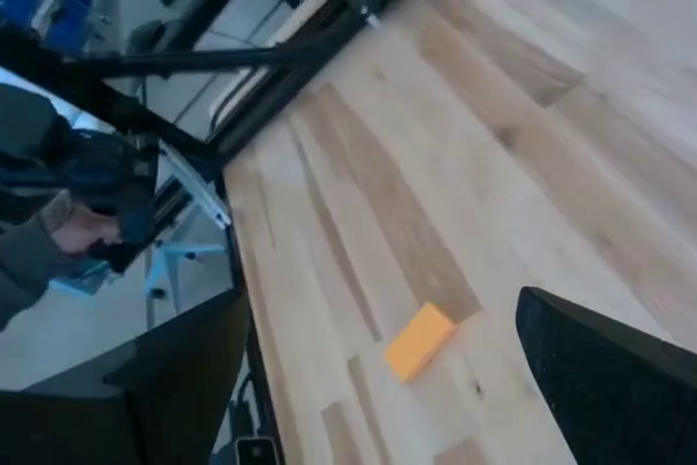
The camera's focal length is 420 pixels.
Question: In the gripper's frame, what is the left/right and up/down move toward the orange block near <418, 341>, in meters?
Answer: Right by 0.047 m and down by 0.139 m.

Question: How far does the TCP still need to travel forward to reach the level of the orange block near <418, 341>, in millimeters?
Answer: 185 mm.

